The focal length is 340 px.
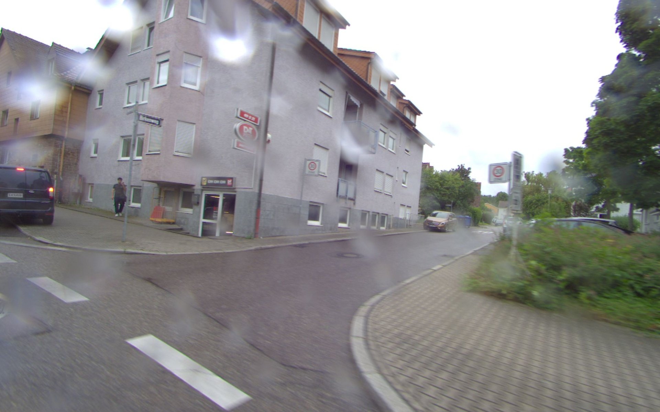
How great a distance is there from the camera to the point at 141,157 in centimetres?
1713

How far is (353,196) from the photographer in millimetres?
18709

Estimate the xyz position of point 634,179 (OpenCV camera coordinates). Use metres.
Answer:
(13.16, -1.52, 14.74)

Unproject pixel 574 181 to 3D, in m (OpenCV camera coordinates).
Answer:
(20.11, -2.73, 28.09)

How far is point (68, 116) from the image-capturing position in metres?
19.8

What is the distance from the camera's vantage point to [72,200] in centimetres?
2049

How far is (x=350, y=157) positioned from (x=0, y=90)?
27.0m

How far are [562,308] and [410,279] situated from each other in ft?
9.42

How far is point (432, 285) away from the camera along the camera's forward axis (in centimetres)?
726

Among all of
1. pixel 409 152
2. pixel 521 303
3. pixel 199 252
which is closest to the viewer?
pixel 521 303

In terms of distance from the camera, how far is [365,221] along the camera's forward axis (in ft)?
66.8

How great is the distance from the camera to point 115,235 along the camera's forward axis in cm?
1058

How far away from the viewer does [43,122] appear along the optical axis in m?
20.1

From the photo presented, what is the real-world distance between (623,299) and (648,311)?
54 centimetres

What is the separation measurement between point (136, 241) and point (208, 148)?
543 cm

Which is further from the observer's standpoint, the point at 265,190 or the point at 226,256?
the point at 265,190

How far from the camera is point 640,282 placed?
6288 millimetres

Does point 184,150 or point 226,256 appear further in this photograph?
point 184,150

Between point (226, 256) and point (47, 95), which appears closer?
point (226, 256)

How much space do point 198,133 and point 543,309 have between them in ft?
44.3

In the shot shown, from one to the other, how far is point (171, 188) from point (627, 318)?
1600 cm

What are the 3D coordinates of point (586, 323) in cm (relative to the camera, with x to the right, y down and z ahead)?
(420, 172, 558)

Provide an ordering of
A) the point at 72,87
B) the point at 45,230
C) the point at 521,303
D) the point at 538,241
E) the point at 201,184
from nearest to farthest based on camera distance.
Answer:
the point at 521,303
the point at 538,241
the point at 45,230
the point at 201,184
the point at 72,87
